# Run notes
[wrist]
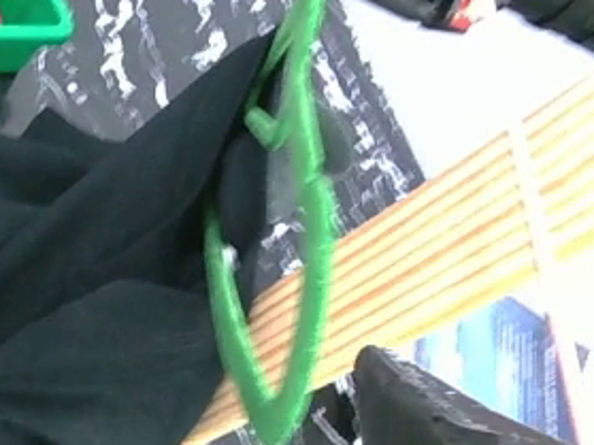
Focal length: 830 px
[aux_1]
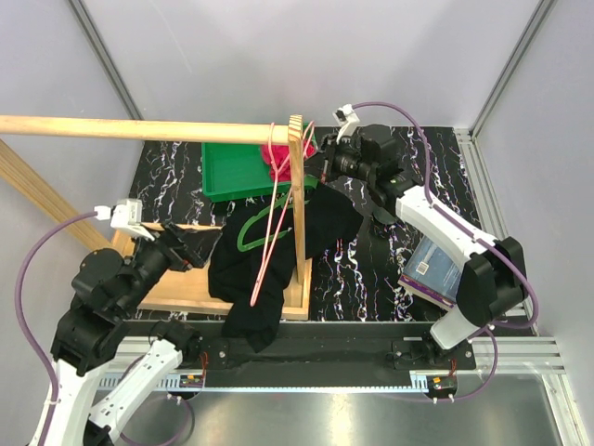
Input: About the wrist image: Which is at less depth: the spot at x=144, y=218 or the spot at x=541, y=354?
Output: The spot at x=144, y=218 is closer.
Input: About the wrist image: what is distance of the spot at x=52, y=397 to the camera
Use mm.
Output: 336 mm, roughly.
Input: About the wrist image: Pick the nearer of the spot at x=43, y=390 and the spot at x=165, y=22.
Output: The spot at x=43, y=390, I think.
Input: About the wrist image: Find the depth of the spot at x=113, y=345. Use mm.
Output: The camera is 350 mm from the spot at x=113, y=345.
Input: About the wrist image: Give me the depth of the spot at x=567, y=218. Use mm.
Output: Estimated at 274 mm.
